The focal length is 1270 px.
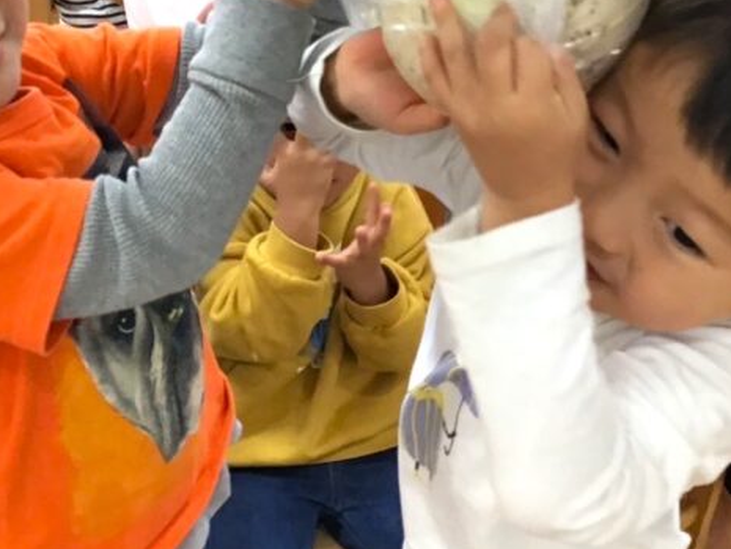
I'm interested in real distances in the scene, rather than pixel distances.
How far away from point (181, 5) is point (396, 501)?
67cm

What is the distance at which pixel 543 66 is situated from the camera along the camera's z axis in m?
0.59

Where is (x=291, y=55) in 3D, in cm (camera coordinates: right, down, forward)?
(-4, -12, 72)

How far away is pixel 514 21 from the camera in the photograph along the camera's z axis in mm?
593

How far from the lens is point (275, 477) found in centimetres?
140

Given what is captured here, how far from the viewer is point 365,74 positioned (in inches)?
28.9

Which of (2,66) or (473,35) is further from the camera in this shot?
(2,66)

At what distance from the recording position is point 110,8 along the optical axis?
218 centimetres

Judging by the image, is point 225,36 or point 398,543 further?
point 398,543

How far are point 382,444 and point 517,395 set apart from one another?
0.78 meters

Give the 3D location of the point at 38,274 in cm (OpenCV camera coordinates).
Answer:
(-18, 0, 71)

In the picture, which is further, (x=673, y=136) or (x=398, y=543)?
(x=398, y=543)

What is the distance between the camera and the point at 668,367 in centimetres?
77

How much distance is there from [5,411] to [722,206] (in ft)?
1.52

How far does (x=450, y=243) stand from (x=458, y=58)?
0.11m

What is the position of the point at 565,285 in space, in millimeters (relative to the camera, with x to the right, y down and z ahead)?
(100, 5, 639)

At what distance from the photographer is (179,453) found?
2.95 feet

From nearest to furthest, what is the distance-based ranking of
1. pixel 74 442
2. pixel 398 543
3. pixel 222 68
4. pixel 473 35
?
pixel 473 35 < pixel 222 68 < pixel 74 442 < pixel 398 543

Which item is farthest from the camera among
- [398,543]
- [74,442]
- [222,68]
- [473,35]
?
[398,543]

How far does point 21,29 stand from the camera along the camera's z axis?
2.57 feet

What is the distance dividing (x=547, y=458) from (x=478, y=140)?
0.56ft

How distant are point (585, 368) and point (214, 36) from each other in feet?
0.90

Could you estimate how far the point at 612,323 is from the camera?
829mm
